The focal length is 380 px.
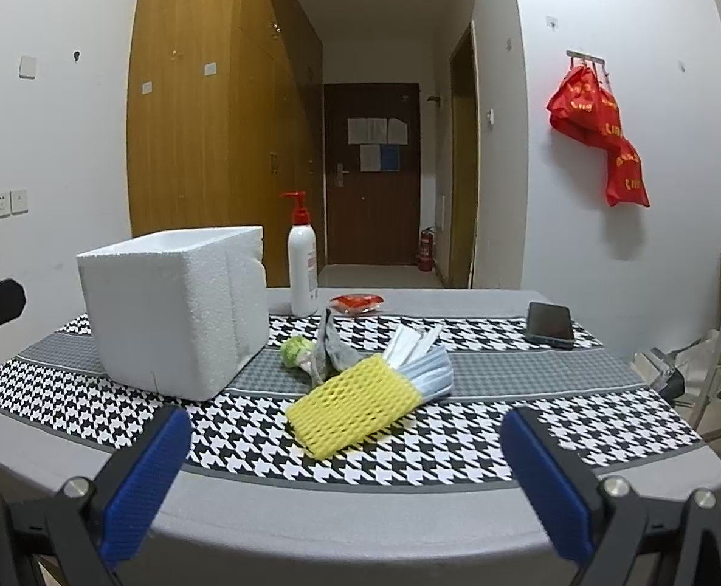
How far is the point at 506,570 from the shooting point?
0.186 m

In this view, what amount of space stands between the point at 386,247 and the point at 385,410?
12.760ft

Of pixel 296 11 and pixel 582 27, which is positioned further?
pixel 296 11

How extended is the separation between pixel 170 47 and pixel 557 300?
7.083ft

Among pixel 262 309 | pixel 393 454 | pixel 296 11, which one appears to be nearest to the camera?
pixel 393 454

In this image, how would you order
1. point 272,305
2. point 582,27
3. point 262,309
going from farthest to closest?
point 582,27, point 272,305, point 262,309

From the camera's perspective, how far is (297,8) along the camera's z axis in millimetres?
2362

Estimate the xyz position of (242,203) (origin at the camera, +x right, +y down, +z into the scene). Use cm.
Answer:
(-57.1, -43.8, 172.3)

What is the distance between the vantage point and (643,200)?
1.236 m

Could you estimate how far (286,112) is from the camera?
92.04 inches

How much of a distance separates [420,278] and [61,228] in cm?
315.2

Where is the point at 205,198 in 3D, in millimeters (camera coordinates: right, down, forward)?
(-702, -436, 1562)

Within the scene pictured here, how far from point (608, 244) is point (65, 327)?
1886mm

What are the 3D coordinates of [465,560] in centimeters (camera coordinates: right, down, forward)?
(7.0, 17.1, 18.8)

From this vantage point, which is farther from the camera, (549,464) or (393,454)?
(393,454)

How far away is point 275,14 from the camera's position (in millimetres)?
1870

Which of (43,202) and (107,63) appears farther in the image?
(107,63)

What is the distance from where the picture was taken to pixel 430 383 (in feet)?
1.189

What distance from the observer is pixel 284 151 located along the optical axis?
239.7cm

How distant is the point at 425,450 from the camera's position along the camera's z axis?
0.969 feet

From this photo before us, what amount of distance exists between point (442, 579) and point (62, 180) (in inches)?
66.07

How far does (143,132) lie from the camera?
1.474 meters

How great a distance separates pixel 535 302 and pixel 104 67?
6.332ft
